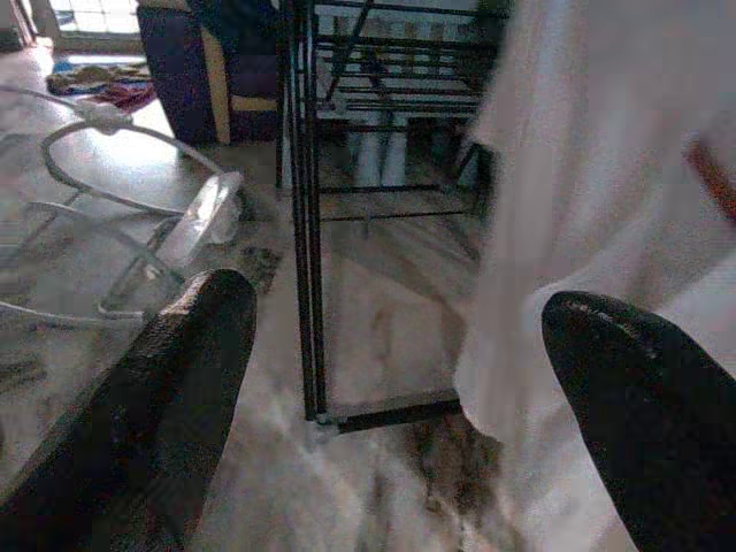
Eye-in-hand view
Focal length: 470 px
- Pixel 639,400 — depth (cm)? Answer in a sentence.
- Pixel 639,400 sits 7.0 cm from the camera.
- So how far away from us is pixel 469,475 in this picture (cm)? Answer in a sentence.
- Pixel 469,475 lies at roughly 78.3 cm from the camera.
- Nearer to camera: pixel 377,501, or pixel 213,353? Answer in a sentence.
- In this photo, of pixel 377,501 and pixel 213,353, the one closer to the camera is pixel 213,353.
